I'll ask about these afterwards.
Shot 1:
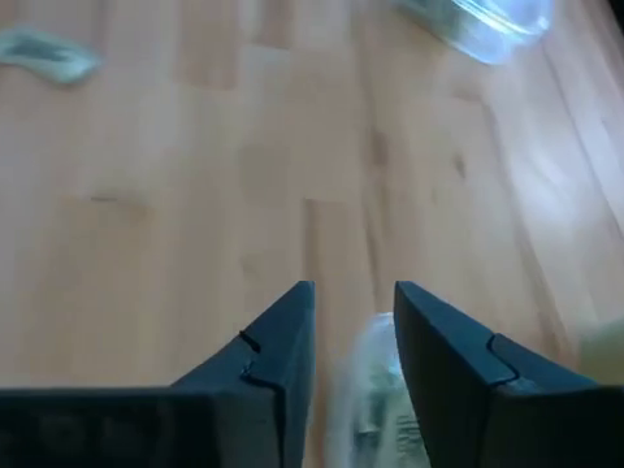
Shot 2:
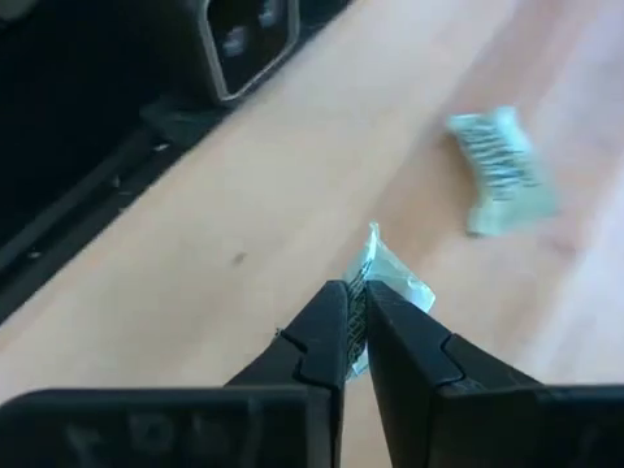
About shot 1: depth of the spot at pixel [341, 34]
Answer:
0.346 m
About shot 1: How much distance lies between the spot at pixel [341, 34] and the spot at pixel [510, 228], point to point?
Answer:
0.205 m
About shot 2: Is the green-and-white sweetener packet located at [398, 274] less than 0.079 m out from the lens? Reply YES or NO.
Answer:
NO
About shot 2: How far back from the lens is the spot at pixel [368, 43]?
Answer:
0.188 m
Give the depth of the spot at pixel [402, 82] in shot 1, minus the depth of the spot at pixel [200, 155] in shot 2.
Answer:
0.182 m
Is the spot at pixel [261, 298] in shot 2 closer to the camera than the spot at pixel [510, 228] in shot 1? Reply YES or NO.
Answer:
YES
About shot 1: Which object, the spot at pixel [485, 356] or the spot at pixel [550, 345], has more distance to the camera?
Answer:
The spot at pixel [550, 345]
